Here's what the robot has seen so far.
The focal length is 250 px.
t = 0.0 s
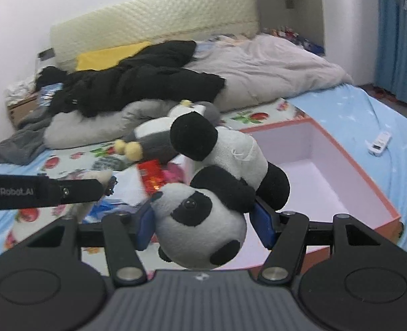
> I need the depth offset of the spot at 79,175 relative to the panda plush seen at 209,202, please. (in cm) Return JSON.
{"answer_cm": 57.3}
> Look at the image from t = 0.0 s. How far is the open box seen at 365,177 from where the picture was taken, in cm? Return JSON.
{"answer_cm": 35.3}
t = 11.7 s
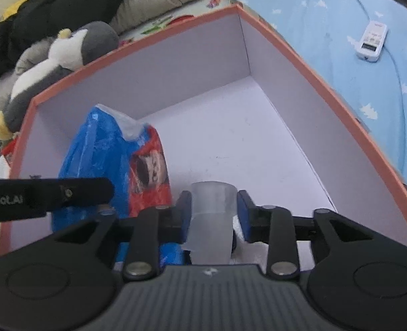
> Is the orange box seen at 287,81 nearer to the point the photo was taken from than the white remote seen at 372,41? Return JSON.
{"answer": true}
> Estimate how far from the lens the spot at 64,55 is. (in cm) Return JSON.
{"answer_cm": 38.1}
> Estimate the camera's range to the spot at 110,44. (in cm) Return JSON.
{"answer_cm": 41.7}
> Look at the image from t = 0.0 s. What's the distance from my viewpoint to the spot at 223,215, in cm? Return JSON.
{"answer_cm": 11.9}
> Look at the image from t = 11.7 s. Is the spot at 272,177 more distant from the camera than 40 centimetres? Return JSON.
{"answer": false}
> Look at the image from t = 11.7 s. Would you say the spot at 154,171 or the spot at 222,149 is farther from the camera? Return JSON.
{"answer": "spot at 222,149"}
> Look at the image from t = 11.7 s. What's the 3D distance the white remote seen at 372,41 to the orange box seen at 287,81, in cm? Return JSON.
{"answer_cm": 25.2}
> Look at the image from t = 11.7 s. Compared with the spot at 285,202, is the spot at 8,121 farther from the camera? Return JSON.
{"answer": true}
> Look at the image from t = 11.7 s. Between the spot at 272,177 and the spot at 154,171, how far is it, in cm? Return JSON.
{"answer_cm": 12.8}
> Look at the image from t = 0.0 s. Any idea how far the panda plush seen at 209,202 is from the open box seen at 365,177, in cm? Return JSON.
{"answer_cm": 35.6}
